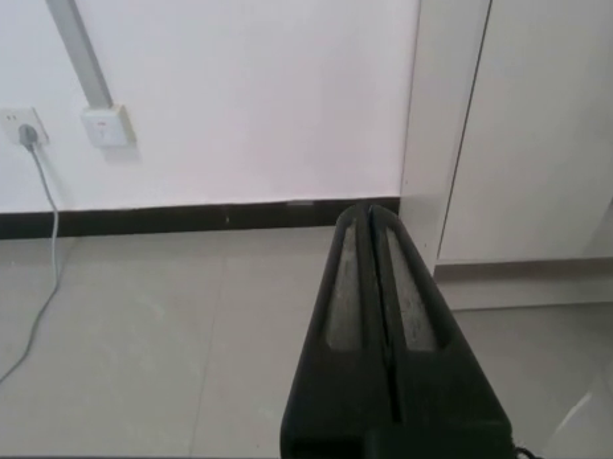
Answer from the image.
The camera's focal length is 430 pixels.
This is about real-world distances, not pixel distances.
the point at [148, 221] to the point at [565, 13] straight line:
85.2 cm.
relative depth the point at [148, 221] wrt the point at [138, 385]:
23.9 cm.
Euclidean the point at [109, 204]–the point at [232, 397]:
50.8 cm.
the point at [535, 450] z distance from camera:
61.3 cm.
the point at [565, 13] camera distance:
47.8 cm.
depth of the point at [155, 408]:
71.4 cm.
range delta the point at [109, 204] minus the point at [232, 397]:
23.7 cm.
